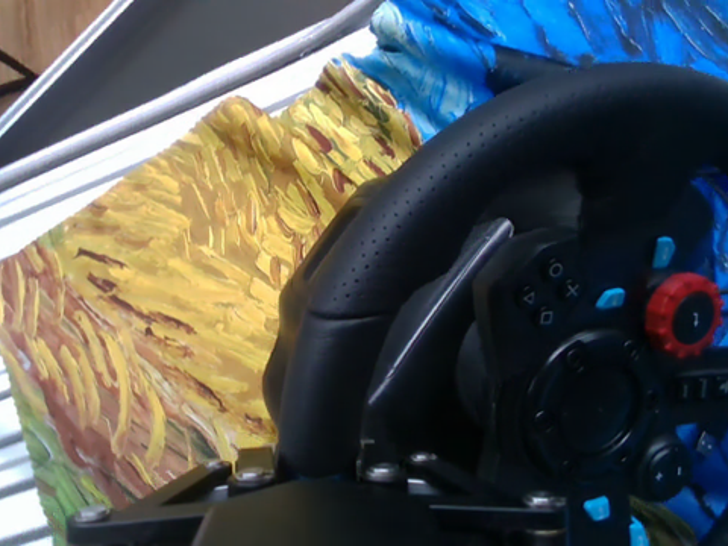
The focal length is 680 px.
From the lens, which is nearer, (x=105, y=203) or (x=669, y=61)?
(x=669, y=61)

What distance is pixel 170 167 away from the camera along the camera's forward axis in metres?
0.59

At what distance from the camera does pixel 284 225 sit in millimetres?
546

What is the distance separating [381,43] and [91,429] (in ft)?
1.27

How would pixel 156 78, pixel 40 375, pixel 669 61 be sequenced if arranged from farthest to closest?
pixel 156 78 > pixel 40 375 > pixel 669 61

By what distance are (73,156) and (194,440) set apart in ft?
0.97

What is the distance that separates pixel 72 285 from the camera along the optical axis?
0.58m

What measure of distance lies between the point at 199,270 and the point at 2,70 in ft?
6.43

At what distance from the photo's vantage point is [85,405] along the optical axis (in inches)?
21.58

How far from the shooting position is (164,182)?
586 millimetres

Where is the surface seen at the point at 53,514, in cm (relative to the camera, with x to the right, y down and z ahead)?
(-24.2, 18.8, 52.7)

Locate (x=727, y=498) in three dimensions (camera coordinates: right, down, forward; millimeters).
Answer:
(213, 132, 416)

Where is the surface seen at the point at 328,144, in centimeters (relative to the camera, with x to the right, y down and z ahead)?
(-2.9, -10.3, 54.6)

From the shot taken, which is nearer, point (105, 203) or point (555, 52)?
point (555, 52)

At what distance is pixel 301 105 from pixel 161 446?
0.965 ft

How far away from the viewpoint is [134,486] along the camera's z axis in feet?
1.70

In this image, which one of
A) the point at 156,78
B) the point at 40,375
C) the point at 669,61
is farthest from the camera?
the point at 156,78

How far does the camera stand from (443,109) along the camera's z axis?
1.772 feet

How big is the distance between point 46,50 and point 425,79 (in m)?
2.12

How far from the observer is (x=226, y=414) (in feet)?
1.69

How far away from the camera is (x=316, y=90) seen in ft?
1.86

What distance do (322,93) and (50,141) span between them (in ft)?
1.23
